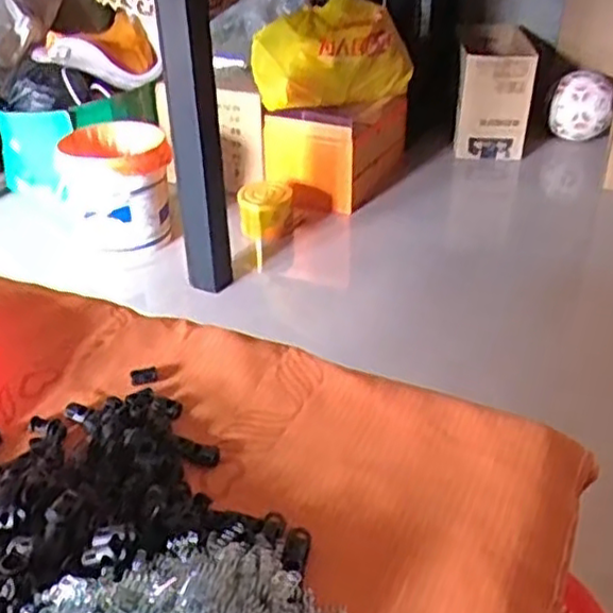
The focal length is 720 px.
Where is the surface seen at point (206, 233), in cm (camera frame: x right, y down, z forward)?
(-21.1, -15.5, 151.9)

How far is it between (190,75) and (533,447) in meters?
1.057

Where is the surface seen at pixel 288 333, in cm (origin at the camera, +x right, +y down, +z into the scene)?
(-5.2, 7.5, 204.5)

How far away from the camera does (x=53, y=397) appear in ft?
1.736

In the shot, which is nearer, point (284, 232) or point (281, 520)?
point (281, 520)

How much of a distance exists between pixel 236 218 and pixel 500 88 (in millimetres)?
963

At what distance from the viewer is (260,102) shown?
1.834 m

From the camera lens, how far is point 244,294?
1.903 meters

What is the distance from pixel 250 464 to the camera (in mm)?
459

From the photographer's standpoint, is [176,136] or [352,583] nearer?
[352,583]

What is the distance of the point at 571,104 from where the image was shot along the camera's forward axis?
2.380 meters

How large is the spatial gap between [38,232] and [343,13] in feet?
3.120

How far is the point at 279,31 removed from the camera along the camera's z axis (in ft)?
5.560

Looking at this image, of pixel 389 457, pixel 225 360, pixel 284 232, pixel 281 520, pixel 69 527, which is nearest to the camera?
pixel 69 527

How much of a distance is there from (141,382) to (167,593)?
0.749 feet

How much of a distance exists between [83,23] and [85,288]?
81.2 centimetres

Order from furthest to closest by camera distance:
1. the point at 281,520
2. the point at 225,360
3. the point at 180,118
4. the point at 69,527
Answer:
the point at 180,118 → the point at 225,360 → the point at 281,520 → the point at 69,527

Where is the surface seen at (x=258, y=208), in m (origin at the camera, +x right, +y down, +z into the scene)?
(-0.117, -0.239, 1.761)

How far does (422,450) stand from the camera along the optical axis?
478 mm

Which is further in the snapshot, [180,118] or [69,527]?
[180,118]

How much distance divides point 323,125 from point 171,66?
22.65 inches

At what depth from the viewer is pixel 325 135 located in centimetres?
184.0

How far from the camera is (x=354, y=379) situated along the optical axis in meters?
0.543
